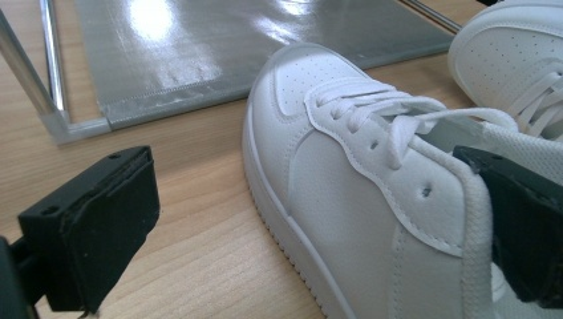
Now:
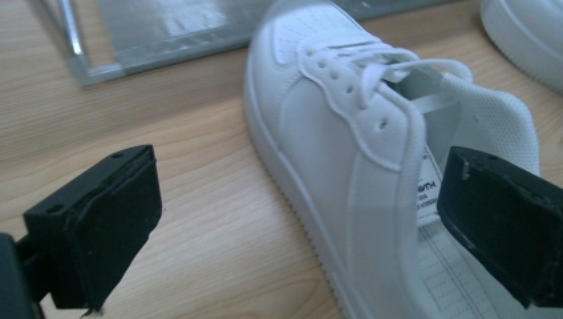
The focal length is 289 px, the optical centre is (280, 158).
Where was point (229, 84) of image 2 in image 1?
[226, 138]
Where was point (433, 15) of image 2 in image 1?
[428, 65]
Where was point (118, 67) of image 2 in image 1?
[104, 122]
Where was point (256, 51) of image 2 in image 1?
[257, 102]
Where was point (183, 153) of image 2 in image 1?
[174, 219]
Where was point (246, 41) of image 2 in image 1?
[245, 93]
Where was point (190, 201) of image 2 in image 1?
[181, 280]
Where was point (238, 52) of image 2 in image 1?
[236, 104]
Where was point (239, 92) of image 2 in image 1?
[238, 146]
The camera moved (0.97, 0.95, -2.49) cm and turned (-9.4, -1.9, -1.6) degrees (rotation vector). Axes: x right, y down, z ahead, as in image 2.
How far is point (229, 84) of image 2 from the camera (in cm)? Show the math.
In image 1: (226, 138)
Lens distortion: small
Corrected for the turn = (226, 138) rotated by (9.4, 1.9, 1.6) degrees = (236, 88)
Parallax in x = 236 − 229 = 7 px, too small to triangulate
Depth ≈ 24.2 cm
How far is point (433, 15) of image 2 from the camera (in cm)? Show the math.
In image 1: (428, 65)
Lens distortion: small
Corrected for the turn = (428, 65) rotated by (9.4, 1.9, 1.6) degrees = (455, 12)
Parallax in x = 455 − 433 = 22 px
Pixels from centre = 455 − 280 = 175 px
Depth = (focal length × move right − pixels from centre × move ahead) / parallax = (289 × 0.97 − 175 × (-2.49)) / 22 = (280.33 − (-435.75)) / 22 = 716.08 / 22 = 32.5 cm
